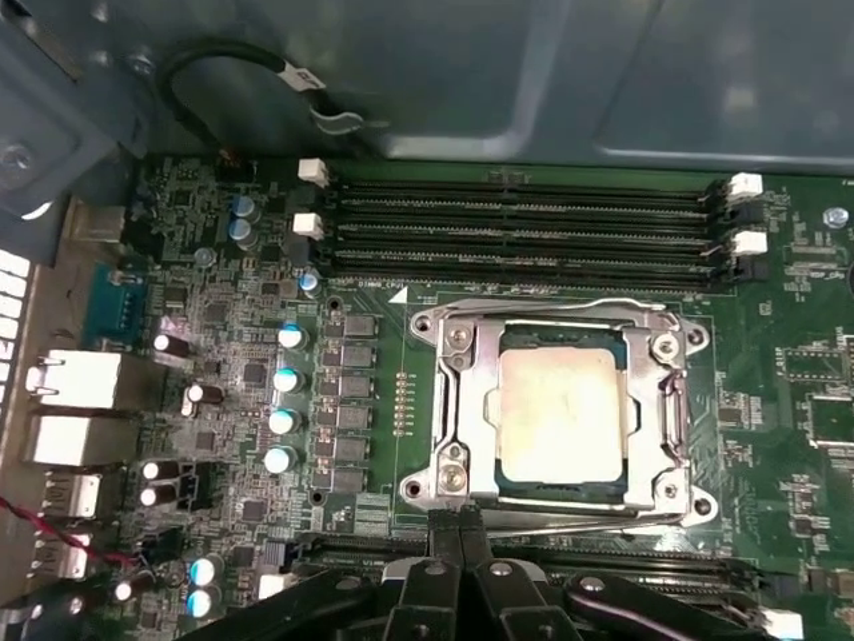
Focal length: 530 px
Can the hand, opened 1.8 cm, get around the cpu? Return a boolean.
False
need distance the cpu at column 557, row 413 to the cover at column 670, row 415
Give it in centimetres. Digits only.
3.7
